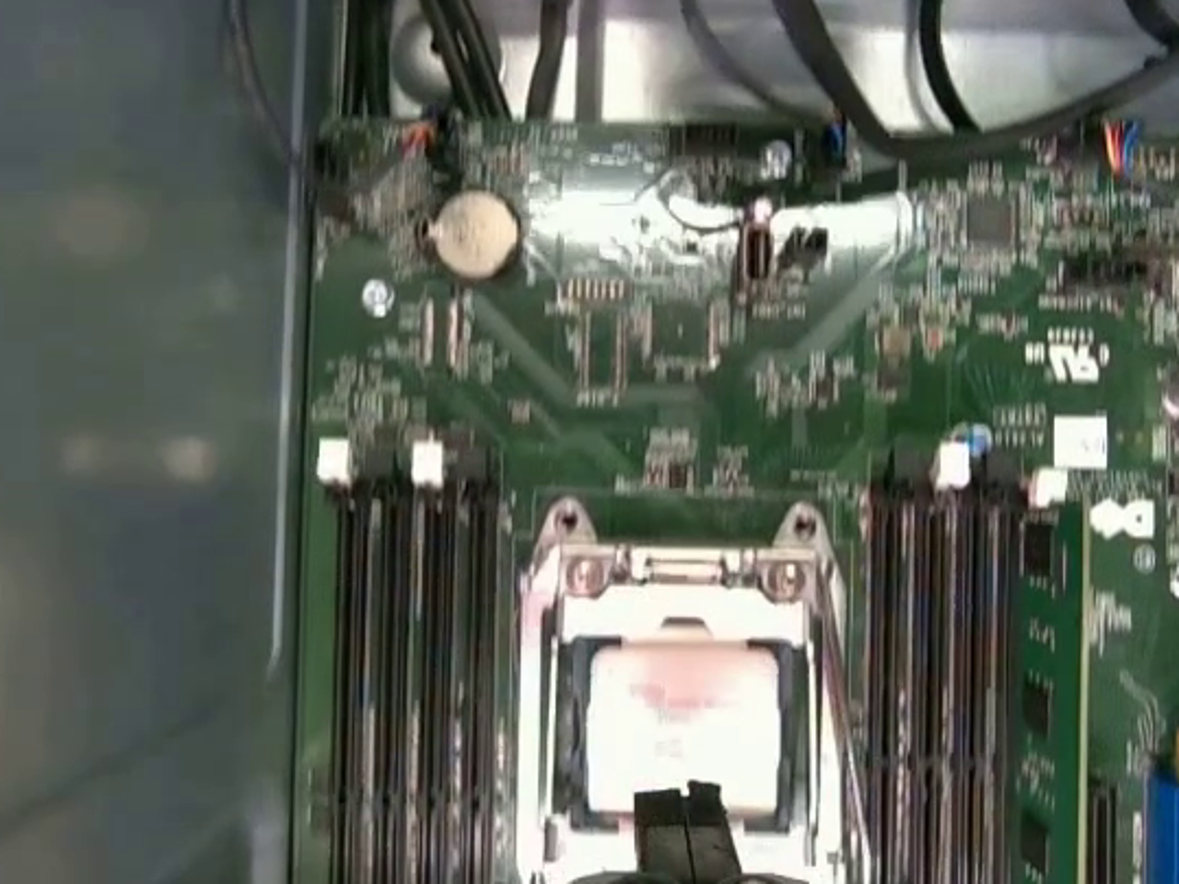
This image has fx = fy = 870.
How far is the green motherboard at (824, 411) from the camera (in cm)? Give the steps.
Actual size ~ 16.7 cm
Edges: (813, 869), (831, 139)
Apparent size = sqrt((831 - 813)**2 + (869 - 139)**2) = 730 px
Depth = focal length * actual size / apparent size = 870 * 16.7 / 730 = 19.9 cm
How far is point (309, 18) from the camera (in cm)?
20.5
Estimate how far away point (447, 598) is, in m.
0.202
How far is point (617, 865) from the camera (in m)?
0.196
